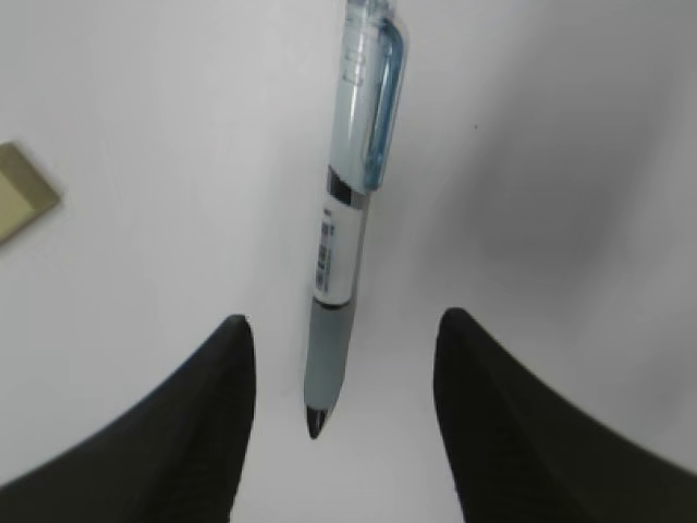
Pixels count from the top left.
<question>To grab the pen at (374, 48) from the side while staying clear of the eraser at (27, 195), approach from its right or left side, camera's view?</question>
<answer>right</answer>
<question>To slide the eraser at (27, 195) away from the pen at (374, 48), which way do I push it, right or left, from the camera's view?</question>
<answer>left</answer>
